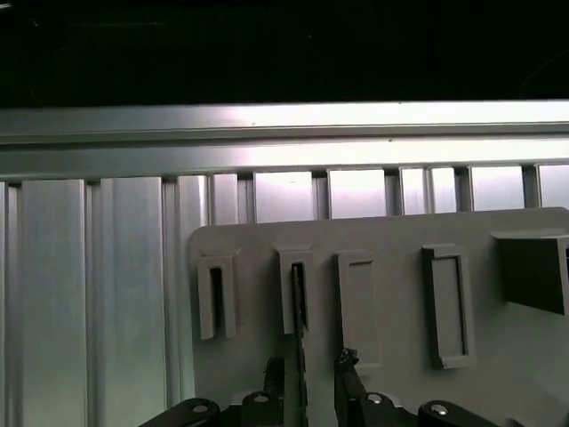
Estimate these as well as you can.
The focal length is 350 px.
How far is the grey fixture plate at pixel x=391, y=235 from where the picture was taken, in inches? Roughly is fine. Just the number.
7
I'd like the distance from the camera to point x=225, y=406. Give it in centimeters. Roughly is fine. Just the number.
17
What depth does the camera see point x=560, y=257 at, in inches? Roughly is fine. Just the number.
6
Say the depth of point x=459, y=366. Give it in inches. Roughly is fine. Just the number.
7
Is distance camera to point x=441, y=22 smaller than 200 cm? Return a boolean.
True
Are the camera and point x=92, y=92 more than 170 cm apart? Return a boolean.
False
